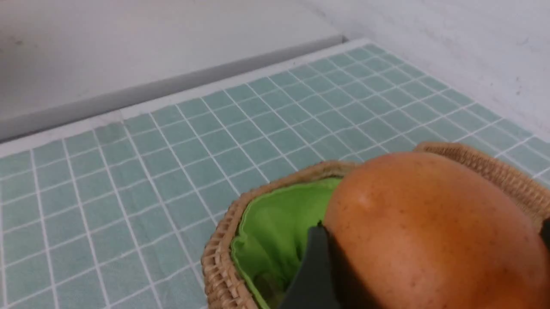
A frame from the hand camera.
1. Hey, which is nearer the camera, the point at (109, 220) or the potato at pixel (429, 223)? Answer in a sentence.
In the comparison between the point at (109, 220) and the potato at pixel (429, 223), the closer to the camera is the potato at pixel (429, 223).
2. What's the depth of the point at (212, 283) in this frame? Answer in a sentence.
By my estimate, the point at (212, 283) is 248 mm from the camera.
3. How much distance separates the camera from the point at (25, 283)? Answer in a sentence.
The camera sees the point at (25, 283) at a depth of 398 mm.
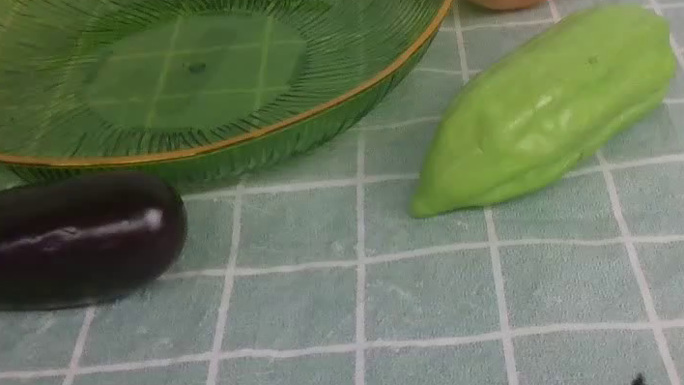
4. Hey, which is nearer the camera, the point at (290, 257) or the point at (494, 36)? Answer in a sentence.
In the comparison between the point at (290, 257) and the point at (494, 36), the closer to the camera is the point at (290, 257).
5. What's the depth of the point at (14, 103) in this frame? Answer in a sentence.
By my estimate, the point at (14, 103) is 423 mm from the camera.
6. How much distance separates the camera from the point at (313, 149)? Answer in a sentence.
The camera sees the point at (313, 149) at a depth of 369 mm.
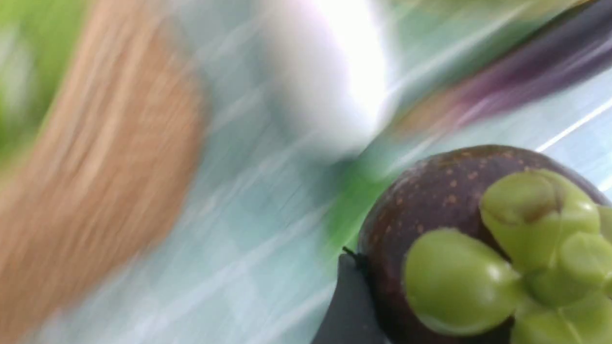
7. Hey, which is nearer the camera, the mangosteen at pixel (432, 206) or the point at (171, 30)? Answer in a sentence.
In the comparison between the mangosteen at pixel (432, 206) and the point at (171, 30), the closer to the camera is the mangosteen at pixel (432, 206).
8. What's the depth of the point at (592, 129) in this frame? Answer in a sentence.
By my estimate, the point at (592, 129) is 286 mm from the camera.
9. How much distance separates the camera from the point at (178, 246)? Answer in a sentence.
The camera sees the point at (178, 246) at a depth of 258 mm.
